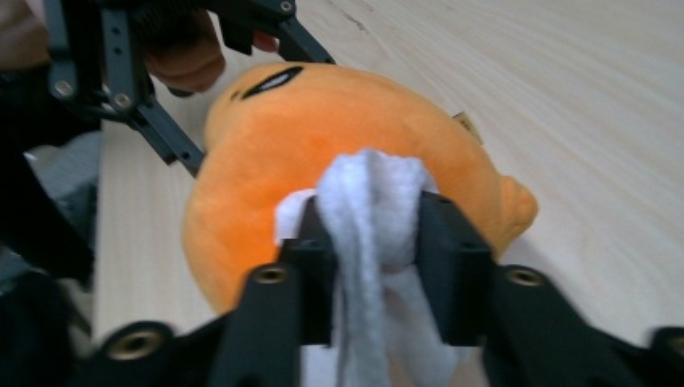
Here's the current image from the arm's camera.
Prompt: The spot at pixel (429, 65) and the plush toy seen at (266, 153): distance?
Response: That's roughly 21.3 centimetres.

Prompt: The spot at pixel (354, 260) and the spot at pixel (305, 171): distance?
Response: That's roughly 4.8 centimetres.

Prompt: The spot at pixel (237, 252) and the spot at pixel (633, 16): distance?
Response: That's roughly 34.7 centimetres.

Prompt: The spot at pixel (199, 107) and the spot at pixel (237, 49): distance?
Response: That's roughly 12.9 centimetres.

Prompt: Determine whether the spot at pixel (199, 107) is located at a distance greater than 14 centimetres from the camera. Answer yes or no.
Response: yes

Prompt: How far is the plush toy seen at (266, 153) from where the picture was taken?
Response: Maybe 11.8 centimetres.

